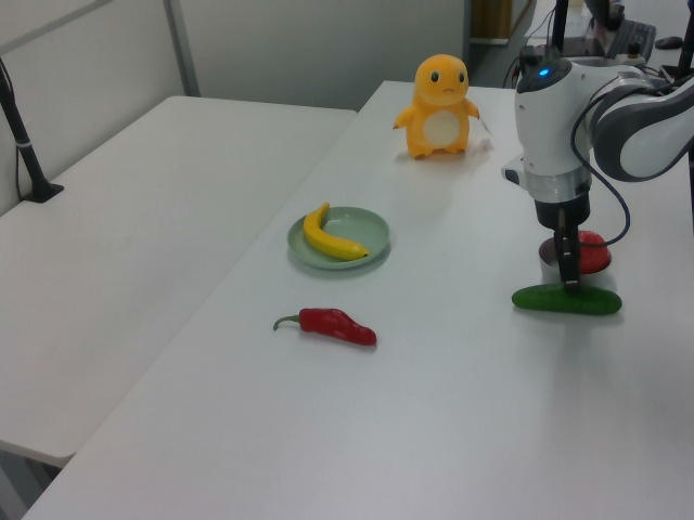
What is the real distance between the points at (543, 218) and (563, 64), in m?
0.225
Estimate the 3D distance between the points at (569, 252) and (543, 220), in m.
0.060
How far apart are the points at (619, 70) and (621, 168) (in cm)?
14.8
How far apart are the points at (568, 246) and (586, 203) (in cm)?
6.6
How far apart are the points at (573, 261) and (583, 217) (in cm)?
6.6
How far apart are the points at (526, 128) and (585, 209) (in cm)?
16.5
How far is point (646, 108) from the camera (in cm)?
76.3
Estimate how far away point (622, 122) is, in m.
0.767
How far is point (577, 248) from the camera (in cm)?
98.4
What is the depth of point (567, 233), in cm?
95.8
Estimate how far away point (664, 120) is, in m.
0.754
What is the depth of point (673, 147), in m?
0.768
